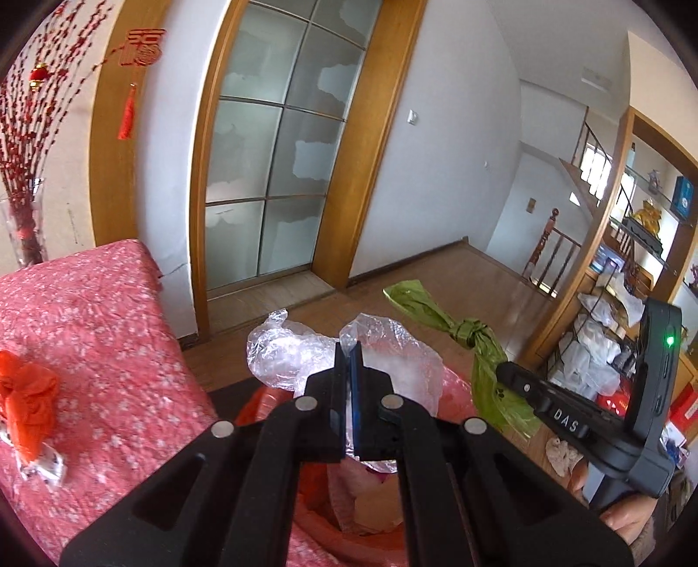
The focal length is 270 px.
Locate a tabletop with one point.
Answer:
[87,332]

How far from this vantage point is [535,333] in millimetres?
1610

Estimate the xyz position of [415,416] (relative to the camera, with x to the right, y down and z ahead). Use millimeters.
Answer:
(20, 39, 71)

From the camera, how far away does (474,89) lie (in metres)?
1.731

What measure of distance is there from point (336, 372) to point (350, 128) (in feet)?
5.374

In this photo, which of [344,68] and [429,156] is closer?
[344,68]

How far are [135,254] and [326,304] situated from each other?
135.5 centimetres

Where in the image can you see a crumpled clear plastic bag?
[393,353]

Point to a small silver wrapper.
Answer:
[42, 465]

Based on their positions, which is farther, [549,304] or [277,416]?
[549,304]

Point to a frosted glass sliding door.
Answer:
(271, 144)

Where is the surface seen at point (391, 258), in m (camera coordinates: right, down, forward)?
(0.374, -0.217, 2.195)

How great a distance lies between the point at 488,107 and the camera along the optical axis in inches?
82.34

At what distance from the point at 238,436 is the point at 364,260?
185.2cm

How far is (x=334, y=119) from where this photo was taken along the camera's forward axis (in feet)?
4.512

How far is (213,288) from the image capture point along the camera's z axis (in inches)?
55.72

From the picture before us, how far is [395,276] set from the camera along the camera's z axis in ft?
7.318

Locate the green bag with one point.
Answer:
(476, 345)

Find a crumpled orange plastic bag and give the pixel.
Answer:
[26, 401]

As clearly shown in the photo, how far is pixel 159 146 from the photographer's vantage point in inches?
23.57

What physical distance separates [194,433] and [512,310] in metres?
2.796

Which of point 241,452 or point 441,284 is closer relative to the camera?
point 241,452

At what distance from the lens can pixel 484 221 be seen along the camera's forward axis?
4047mm
